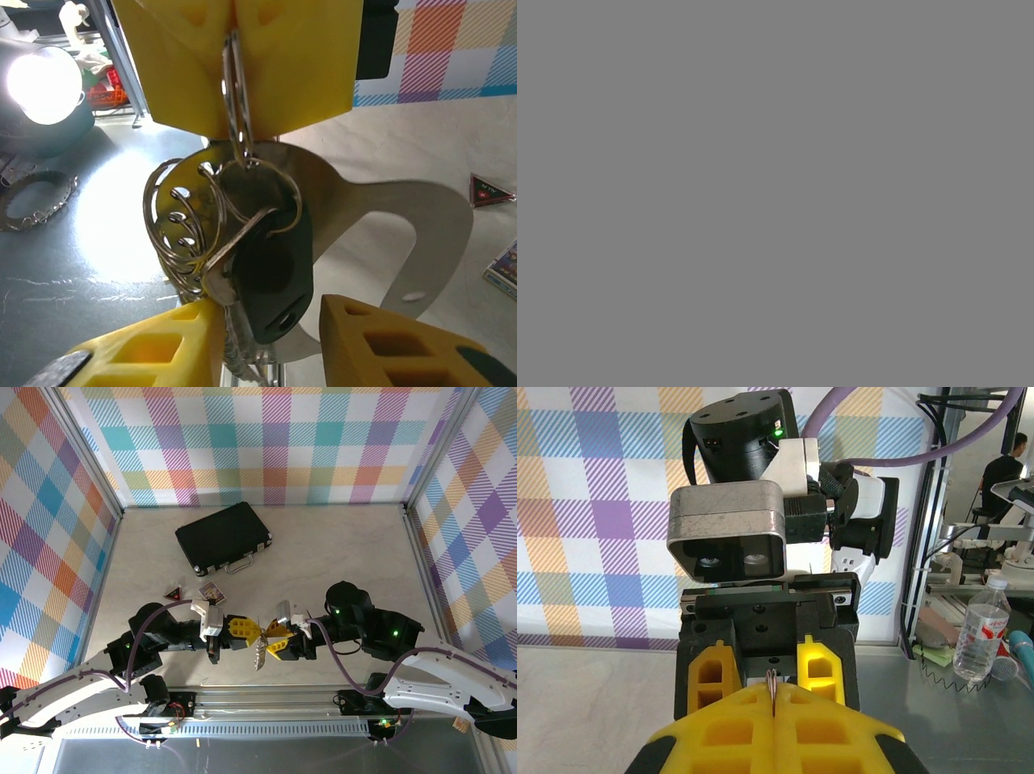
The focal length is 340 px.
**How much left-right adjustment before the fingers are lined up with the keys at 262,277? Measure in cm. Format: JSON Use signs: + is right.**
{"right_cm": -0.2}

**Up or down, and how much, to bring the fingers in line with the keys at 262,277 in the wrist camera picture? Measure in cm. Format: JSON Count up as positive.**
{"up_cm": 1.7}

